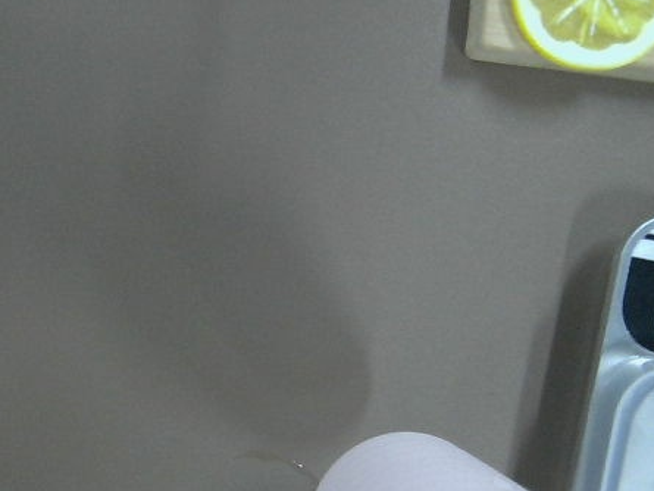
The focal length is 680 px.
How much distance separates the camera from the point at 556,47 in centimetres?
25.5

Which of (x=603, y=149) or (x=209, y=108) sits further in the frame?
(x=603, y=149)

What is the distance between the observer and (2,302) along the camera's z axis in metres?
0.24

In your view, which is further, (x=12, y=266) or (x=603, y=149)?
(x=603, y=149)

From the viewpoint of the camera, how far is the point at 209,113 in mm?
257

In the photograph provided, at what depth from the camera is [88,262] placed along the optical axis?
24.9 cm

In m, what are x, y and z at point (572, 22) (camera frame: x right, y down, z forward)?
(0.087, -0.079, 0.255)

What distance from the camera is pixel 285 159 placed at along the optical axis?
10.29 inches

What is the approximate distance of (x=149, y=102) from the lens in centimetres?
25.4

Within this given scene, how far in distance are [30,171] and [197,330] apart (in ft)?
0.28

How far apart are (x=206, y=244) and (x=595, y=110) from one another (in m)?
0.16

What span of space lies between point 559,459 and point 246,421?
126mm

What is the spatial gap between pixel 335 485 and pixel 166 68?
161mm

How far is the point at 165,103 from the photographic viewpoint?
25.5cm

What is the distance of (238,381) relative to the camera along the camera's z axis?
0.26 metres

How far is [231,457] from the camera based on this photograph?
256 millimetres

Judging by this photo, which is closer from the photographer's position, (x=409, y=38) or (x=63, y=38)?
(x=63, y=38)

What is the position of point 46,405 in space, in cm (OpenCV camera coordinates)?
(-10.5, 6.0, 24.6)

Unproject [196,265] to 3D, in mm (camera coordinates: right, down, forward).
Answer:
(-49, 7, 255)

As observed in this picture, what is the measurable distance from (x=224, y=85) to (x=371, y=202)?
7.1 centimetres

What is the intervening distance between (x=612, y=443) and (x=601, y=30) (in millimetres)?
146
